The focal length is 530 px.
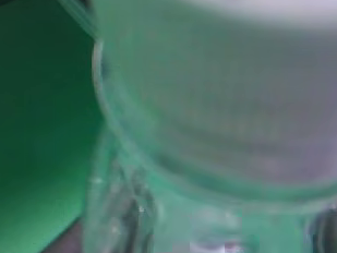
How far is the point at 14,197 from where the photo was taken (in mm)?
481

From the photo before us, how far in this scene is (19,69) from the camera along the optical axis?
0.616 meters

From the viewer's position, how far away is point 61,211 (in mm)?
465

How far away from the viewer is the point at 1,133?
54.1cm

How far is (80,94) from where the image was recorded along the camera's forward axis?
57.3 centimetres

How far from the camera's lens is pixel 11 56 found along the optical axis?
2.080 feet

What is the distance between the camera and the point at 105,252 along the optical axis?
0.274 ft

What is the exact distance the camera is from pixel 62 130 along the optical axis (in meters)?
0.536
